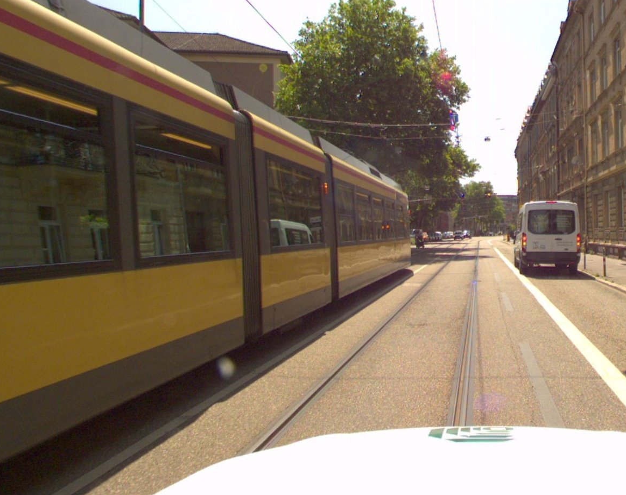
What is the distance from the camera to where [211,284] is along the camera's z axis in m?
5.71

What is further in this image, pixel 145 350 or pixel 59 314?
pixel 145 350

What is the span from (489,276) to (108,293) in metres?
14.8

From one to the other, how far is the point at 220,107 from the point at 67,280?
2.70m

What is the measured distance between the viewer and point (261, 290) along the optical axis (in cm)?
688

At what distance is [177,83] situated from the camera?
209 inches

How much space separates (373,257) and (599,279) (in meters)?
7.09

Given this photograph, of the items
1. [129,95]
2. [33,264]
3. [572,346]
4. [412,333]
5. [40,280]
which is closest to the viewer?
[40,280]

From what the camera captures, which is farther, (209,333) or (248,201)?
(248,201)

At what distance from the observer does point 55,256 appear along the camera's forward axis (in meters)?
4.10

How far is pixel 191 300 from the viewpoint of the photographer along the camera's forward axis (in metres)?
5.38

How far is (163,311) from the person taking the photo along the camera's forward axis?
4.95 meters

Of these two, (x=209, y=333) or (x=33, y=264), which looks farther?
(x=209, y=333)

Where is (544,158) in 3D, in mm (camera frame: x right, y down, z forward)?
(22496, -8605, 46734)

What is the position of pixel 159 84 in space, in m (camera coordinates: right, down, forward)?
(-1.22, -1.39, 5.01)

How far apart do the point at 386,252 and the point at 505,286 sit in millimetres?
3498

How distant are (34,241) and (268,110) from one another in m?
4.50

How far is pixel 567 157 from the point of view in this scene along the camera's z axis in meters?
34.0

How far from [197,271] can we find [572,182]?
110 ft

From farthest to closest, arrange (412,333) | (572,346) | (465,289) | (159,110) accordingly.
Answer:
1. (465,289)
2. (412,333)
3. (572,346)
4. (159,110)

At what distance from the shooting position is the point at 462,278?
16776mm

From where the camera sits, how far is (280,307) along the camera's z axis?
24.3 feet

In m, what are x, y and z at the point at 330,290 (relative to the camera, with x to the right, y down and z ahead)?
(0.41, 0.73, 9.53)
